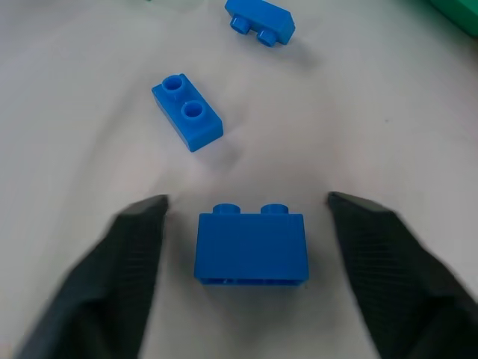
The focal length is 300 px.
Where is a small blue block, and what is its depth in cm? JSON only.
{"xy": [193, 119], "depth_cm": 11.4}
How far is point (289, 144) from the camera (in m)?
0.12
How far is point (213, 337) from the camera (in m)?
0.09
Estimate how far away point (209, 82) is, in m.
0.14
